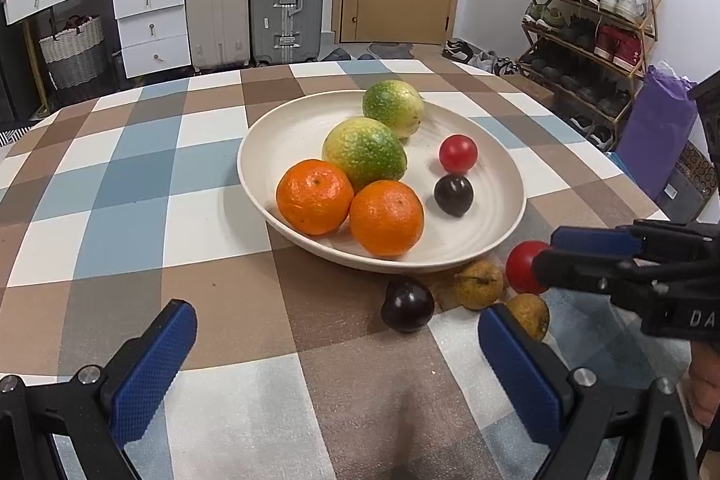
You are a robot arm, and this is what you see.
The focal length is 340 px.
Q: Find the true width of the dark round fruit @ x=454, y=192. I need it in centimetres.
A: 2.7
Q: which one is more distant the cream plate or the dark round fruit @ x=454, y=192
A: cream plate
